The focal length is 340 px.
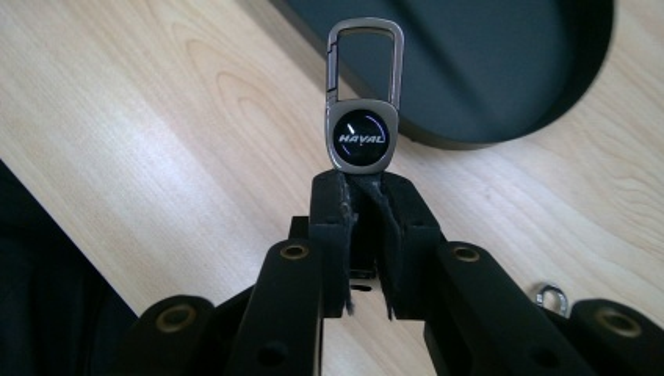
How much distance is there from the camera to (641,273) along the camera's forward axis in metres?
0.22

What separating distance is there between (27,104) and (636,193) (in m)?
0.39

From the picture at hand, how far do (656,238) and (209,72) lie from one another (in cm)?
30.6

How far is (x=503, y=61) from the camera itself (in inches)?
8.54

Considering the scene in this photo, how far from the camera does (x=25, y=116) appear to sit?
0.21 meters

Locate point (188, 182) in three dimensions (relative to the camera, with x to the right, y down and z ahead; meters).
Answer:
(-0.090, -0.003, 0.214)

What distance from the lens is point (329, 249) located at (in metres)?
0.08

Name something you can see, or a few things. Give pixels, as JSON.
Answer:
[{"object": "small metal ring", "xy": [550, 300]}, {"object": "metal keychain", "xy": [364, 118]}]

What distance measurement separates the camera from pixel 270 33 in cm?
21.8

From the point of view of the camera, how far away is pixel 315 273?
2.61 inches

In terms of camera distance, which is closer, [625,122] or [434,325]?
[434,325]

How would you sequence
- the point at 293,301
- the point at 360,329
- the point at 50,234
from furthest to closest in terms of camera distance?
the point at 50,234 > the point at 360,329 > the point at 293,301

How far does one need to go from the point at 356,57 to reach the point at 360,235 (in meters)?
0.15

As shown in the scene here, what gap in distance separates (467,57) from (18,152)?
291 mm

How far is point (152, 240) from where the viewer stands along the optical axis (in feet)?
0.69

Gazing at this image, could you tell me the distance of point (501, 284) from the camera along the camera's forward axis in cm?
6.3

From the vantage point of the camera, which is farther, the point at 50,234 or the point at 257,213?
the point at 50,234

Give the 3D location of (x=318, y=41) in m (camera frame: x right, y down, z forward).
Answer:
(-0.008, -0.087, 0.202)
